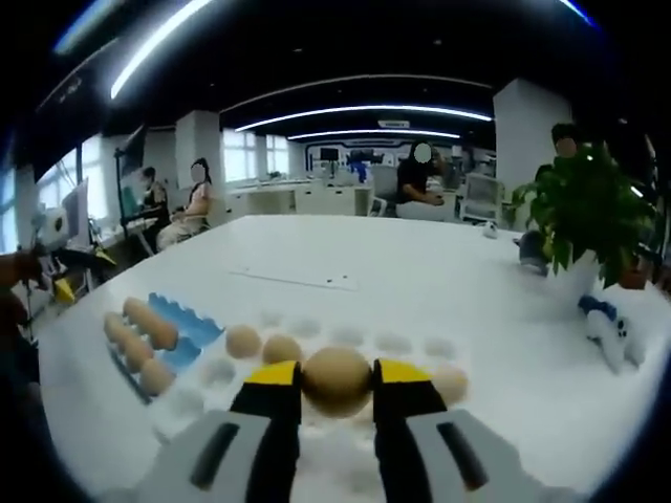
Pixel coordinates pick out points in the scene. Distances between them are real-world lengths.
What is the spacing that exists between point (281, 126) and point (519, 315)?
6.408 metres

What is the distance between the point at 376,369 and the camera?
0.334 ft

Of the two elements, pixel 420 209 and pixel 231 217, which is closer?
pixel 420 209

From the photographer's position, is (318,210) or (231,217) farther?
(231,217)

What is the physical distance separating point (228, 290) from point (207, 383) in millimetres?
250

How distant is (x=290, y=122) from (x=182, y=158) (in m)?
3.090

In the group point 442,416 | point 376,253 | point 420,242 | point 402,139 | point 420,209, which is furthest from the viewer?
point 402,139

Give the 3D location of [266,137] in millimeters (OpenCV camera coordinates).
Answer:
(-1886, -3202, 4987)

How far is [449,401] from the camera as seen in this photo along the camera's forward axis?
0.442 ft

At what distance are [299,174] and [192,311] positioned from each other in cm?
570.2

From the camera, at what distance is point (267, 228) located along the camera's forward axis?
0.811 metres

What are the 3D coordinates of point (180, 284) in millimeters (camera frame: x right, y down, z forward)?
(-361, 60, 410)

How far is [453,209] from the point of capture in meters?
2.064

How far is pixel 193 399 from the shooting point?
0.459 ft

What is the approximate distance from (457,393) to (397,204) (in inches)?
80.31

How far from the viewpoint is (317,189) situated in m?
2.648

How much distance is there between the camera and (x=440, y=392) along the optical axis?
0.465ft

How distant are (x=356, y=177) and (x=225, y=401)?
280.7 centimetres

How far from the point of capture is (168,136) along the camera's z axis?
295.7cm

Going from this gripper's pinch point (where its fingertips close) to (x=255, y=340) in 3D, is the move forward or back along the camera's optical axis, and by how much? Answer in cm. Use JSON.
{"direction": "forward", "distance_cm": 8.4}

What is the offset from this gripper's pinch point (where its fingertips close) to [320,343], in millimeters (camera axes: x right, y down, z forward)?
(-31, 37, 99)

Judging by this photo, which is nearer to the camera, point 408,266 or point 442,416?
point 442,416

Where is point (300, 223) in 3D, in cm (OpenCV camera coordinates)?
(-15.0, -13.8, 86.0)

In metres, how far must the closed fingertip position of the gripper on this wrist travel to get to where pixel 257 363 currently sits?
0.125

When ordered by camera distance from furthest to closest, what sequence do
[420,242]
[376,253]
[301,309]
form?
[420,242] → [376,253] → [301,309]

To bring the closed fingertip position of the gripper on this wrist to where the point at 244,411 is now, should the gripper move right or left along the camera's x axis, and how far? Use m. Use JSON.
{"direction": "left", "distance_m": 0.043}

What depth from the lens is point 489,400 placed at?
15.2cm
